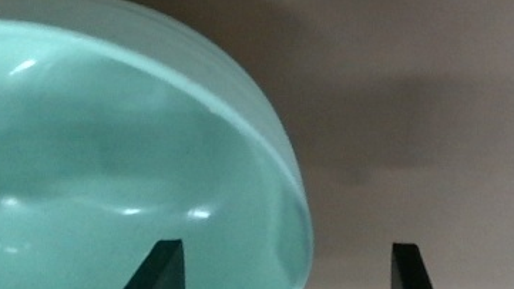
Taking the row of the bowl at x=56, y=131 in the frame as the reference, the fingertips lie below it.
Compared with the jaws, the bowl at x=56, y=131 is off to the left.
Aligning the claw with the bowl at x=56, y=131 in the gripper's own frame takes 0.08 m left and 0.04 m up.
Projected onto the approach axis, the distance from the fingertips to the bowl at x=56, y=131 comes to 0.02 m.
